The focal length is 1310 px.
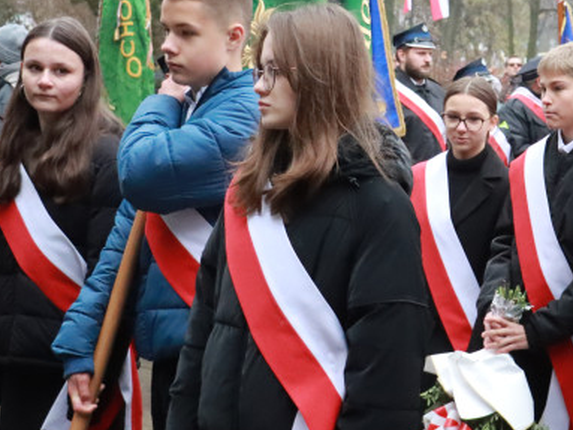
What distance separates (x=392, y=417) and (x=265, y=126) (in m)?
0.74

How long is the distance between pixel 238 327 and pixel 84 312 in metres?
0.94

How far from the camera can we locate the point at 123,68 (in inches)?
178

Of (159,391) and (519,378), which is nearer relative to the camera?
(159,391)

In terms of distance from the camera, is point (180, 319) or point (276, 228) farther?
point (180, 319)

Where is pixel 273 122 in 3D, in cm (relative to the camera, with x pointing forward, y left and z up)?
(303, 3, 21)

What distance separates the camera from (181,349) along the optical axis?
11.4ft

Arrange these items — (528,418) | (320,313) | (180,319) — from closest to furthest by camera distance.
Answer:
(320,313) → (180,319) → (528,418)

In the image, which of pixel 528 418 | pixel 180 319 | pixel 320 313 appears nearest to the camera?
pixel 320 313

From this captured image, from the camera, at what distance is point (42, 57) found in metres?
4.11

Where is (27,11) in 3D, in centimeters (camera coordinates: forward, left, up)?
(3280, 629, 497)

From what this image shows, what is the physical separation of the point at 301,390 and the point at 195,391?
36 cm

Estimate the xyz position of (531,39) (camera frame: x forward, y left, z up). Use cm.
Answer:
(3003, -567, 405)

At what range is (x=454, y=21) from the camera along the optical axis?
1260 inches

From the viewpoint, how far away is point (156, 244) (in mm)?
3689

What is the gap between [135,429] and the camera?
4.08 m

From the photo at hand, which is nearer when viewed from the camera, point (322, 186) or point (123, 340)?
point (322, 186)

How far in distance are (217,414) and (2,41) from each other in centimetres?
616

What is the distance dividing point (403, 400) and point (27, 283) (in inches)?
63.7

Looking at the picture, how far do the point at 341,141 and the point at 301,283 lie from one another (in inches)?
13.3

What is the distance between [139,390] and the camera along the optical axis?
4.15 meters

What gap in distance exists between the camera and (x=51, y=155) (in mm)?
4134

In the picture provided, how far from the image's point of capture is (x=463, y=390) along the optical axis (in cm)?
450
